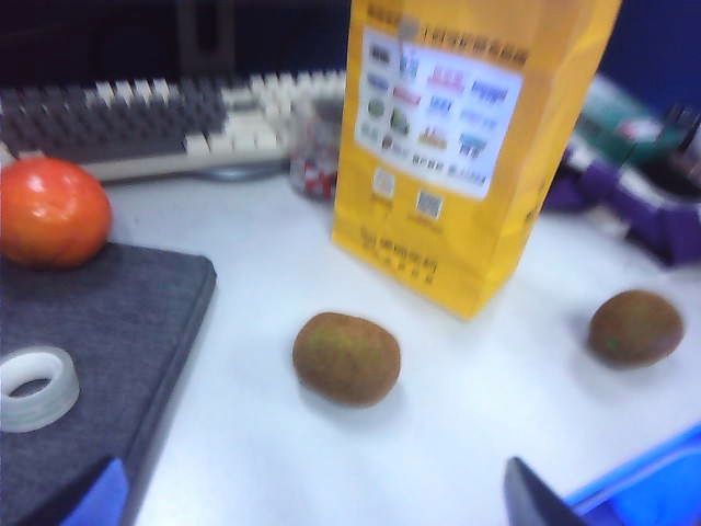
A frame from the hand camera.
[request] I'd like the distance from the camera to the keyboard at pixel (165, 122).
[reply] About 0.516 meters
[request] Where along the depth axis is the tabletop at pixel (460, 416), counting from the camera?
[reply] About 0.332 meters
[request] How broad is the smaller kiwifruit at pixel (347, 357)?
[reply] About 0.069 meters
